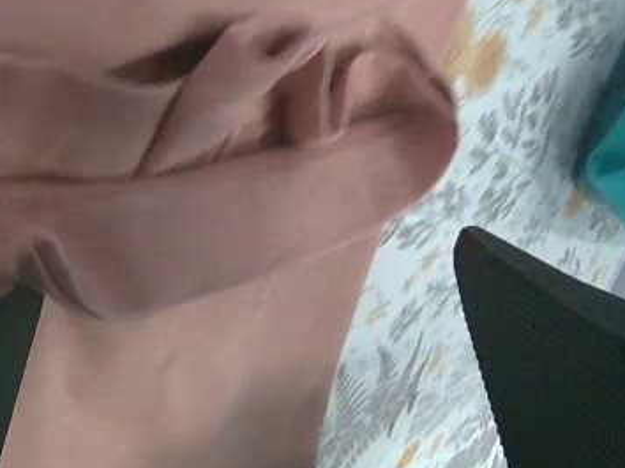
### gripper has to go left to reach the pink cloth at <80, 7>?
Yes

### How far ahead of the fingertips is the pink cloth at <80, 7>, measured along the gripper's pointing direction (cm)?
2.8cm

